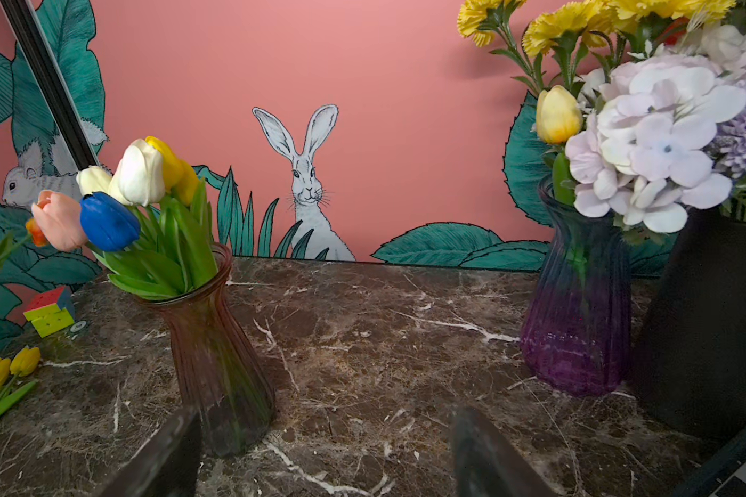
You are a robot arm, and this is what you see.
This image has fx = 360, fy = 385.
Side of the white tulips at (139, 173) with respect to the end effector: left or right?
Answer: Going by the photo, left.
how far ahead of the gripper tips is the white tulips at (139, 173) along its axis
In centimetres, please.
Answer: Looks like 19.8 centimetres.
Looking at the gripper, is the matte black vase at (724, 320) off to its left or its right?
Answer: I'd say right.
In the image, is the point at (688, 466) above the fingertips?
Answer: No.
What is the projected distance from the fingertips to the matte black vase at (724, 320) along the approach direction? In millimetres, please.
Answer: About 174 millimetres along the axis.
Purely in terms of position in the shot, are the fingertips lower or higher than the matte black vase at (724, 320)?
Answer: The fingertips are lower in the shot.
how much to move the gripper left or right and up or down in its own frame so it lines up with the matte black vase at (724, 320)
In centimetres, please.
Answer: Go 33.9 centimetres right and 11.9 centimetres down.
